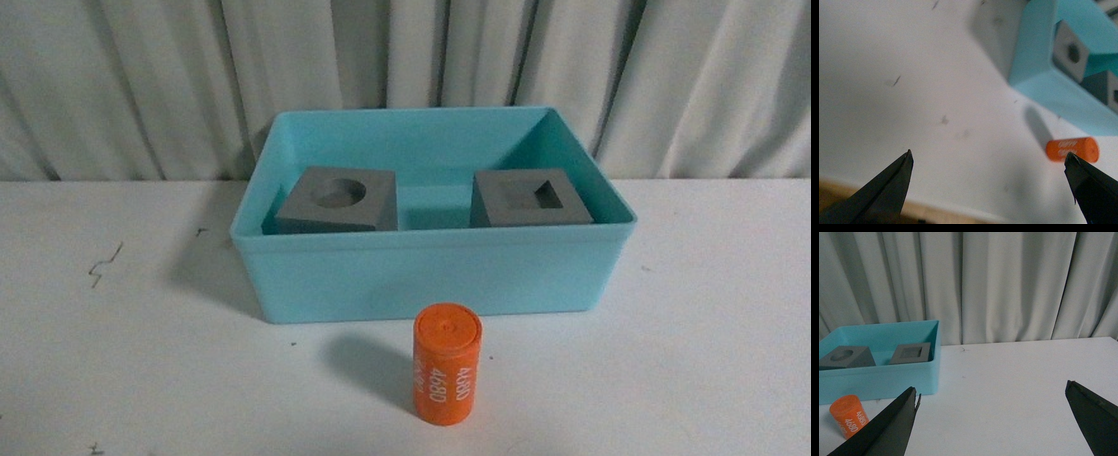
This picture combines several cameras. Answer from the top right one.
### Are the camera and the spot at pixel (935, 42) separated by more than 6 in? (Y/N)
Y

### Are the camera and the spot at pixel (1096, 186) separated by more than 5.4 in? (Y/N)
N

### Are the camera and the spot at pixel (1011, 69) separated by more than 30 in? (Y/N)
N

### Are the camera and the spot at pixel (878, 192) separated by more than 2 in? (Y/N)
Y

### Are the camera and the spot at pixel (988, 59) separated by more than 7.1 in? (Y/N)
Y

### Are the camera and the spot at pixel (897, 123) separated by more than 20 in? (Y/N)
N

